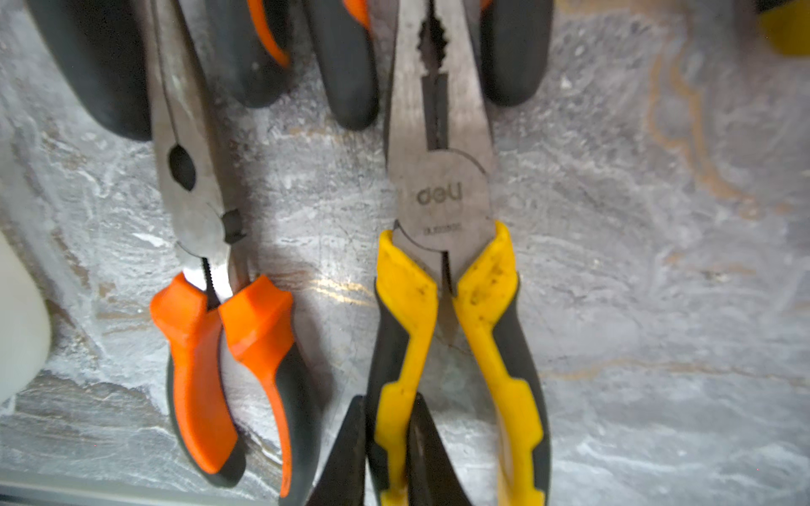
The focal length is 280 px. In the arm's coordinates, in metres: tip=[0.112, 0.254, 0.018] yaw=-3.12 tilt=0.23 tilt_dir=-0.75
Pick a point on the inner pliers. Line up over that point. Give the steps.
Inner pliers: at (212, 297)
Spot straight below the gripper: (391, 411)
Offset right in the image ≈ -0.055 m
Offset up in the image ≈ 0.038 m
Image right, in the arm's axes = (cos(yaw), sin(yaw)) = (cos(-3.12), sin(-3.12)) = (-1.000, -0.022)
Image up, in the arm's axes = (-sin(yaw), cos(yaw)) = (0.022, -1.000)
Move = offset right * image right + offset up * image up = -0.055 * (-1.000, -0.022) + 0.038 * (0.022, -1.000) = (0.056, -0.037) m
Goal = tip + move = (0.112, 0.254) + (0.056, -0.037) = (0.168, 0.217) m
Distance to move = sqrt(0.056^2 + (-0.037)^2) = 0.067 m
Lined up before the move (within 0.02 m)? 0.067 >= 0.02, so no
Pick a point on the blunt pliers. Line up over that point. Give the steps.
Blunt pliers: at (445, 250)
Spot straight below the gripper: (391, 411)
Offset right in the image ≈ 0.014 m
Offset up in the image ≈ 0.057 m
Image right, in the arm's axes = (cos(yaw), sin(yaw)) = (cos(-3.12), sin(-3.12)) = (-1.000, -0.022)
Image up, in the arm's axes = (-sin(yaw), cos(yaw)) = (0.022, -1.000)
Move = offset right * image right + offset up * image up = 0.014 * (-1.000, -0.022) + 0.057 * (0.022, -1.000) = (-0.013, -0.057) m
Goal = tip + move = (0.112, 0.254) + (-0.013, -0.057) = (0.099, 0.197) m
Distance to move = sqrt((-0.013)^2 + (-0.057)^2) = 0.058 m
Lined up before the move (within 0.02 m)? 0.058 >= 0.02, so no
